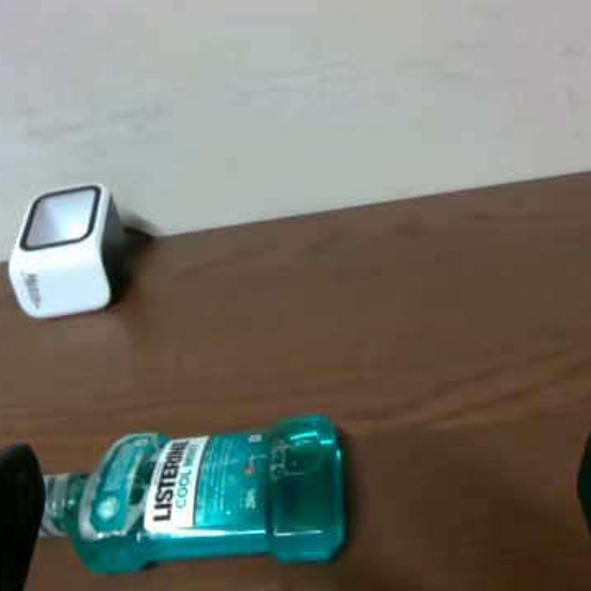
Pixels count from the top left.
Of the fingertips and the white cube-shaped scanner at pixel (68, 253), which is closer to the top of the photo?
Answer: The white cube-shaped scanner at pixel (68, 253) is nearer the top of the photo than the fingertips.
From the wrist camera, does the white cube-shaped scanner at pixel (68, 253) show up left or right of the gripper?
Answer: Pretty sure it's left.
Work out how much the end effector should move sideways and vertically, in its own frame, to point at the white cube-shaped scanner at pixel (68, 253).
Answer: You'd move 20.7 cm left and 9.2 cm down.
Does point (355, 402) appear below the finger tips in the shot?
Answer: No.
